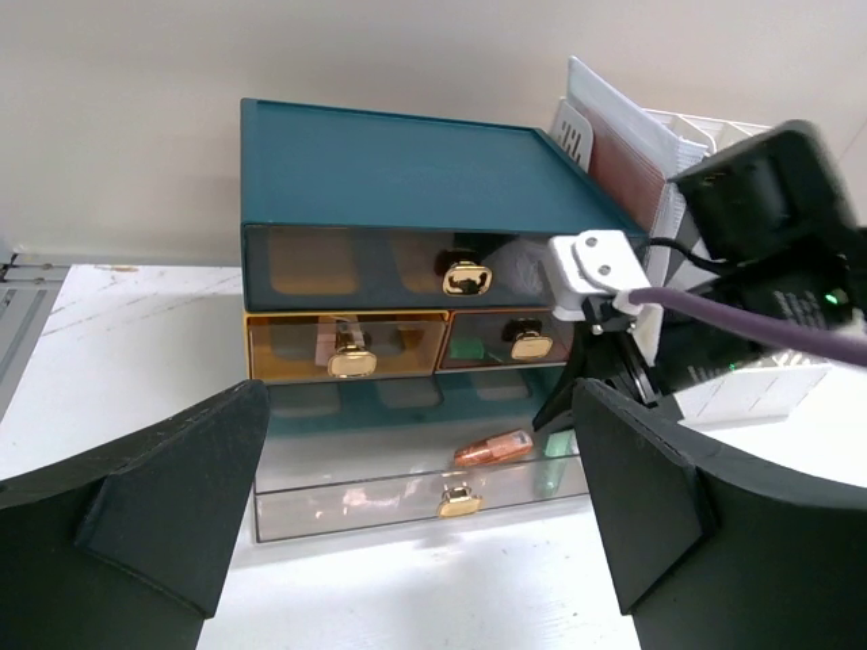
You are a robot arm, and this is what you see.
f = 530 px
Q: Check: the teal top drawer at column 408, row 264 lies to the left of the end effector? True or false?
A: True
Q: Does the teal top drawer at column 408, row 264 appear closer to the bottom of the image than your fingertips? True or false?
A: False
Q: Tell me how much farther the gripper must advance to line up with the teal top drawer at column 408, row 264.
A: 212 mm
